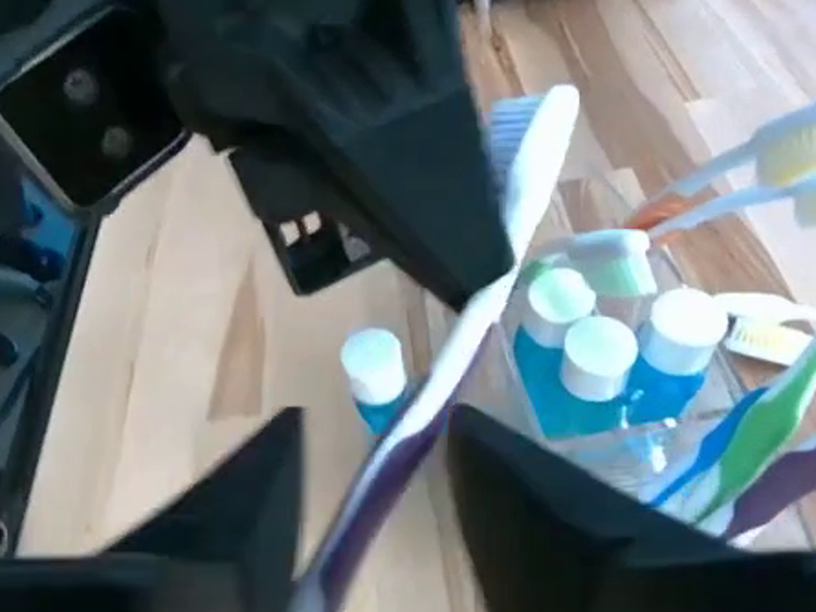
Is the 5 cm opening of the gripper wide enough for the white-capped blue bottle @ column 684, row 330? Answer: Yes
Would the white-capped blue bottle @ column 684, row 330 need to be nudged right or left to be horizontally centred in the image? Answer: Left
